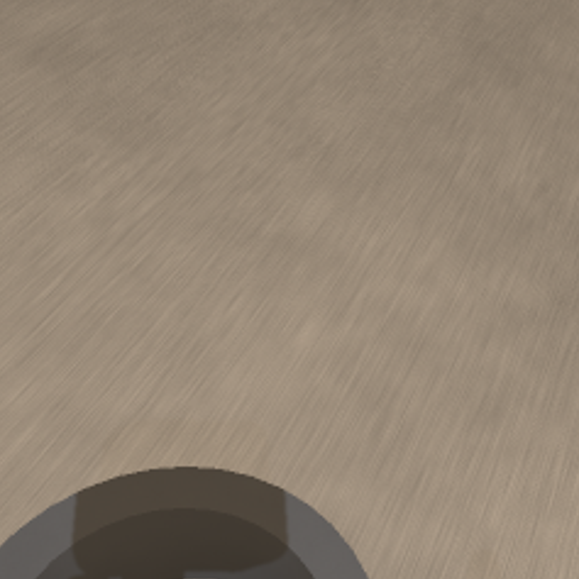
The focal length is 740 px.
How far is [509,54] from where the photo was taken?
0.466 meters

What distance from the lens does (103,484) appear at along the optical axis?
7.80 inches

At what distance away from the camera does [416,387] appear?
28.4 cm

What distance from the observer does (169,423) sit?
0.881ft

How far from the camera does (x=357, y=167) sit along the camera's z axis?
378mm

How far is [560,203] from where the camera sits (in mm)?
369

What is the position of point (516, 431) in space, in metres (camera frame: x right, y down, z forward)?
(0.087, 0.054, 0.271)

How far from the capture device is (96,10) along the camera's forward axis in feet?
1.499

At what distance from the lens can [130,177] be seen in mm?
361

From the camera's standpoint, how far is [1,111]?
1.270 ft

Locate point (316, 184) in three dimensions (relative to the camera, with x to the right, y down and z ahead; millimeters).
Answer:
(14, -49, 366)
